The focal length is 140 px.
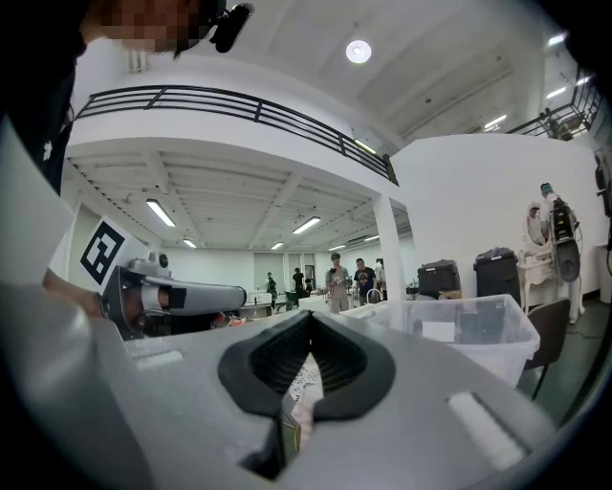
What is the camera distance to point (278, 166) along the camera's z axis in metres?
1.592

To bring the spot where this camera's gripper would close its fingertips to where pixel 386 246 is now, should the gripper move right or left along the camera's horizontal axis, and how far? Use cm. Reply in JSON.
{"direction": "right", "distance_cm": 127.6}

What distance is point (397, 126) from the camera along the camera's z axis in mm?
4216

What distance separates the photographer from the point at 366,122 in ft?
11.421

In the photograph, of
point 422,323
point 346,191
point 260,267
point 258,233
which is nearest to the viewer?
point 422,323

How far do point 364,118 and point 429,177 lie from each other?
107.51 inches

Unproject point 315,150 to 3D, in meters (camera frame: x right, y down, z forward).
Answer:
(0.070, -1.181, 1.730)

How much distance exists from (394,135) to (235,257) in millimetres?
7837

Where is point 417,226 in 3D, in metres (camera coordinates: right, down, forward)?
(2.172, -0.278, 2.517)

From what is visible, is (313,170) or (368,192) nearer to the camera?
(313,170)

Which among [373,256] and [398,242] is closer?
[398,242]

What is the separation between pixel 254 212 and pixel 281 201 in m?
1.031

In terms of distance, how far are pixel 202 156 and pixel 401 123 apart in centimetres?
645.3

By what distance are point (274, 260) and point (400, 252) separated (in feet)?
15.321

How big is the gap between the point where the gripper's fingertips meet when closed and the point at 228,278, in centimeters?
609.3

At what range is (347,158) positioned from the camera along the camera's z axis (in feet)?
6.745

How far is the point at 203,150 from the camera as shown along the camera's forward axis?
1.173m

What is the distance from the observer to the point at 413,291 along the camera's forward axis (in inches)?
112.44

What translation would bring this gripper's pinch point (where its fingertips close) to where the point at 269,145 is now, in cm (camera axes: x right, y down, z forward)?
(-43.9, -108.9, 128.7)

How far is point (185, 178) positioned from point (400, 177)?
422.2cm

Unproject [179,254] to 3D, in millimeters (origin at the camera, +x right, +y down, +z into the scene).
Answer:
(-5044, 542, 4455)

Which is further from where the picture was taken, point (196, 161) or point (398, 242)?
point (398, 242)

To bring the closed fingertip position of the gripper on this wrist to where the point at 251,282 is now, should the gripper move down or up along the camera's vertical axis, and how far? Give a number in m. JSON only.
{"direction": "down", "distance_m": 1.663}

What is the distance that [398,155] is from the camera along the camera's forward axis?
2911 mm

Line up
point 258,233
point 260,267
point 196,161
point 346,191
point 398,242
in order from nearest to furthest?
1. point 196,161
2. point 398,242
3. point 346,191
4. point 258,233
5. point 260,267

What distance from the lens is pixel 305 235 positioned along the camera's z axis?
519.6 centimetres

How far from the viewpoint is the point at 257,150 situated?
4.320 ft
